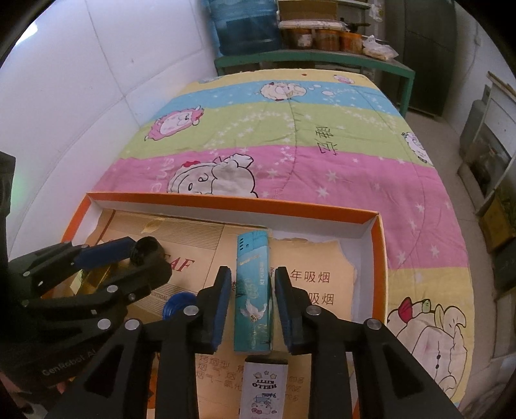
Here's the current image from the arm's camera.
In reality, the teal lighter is 22 millimeters wide.
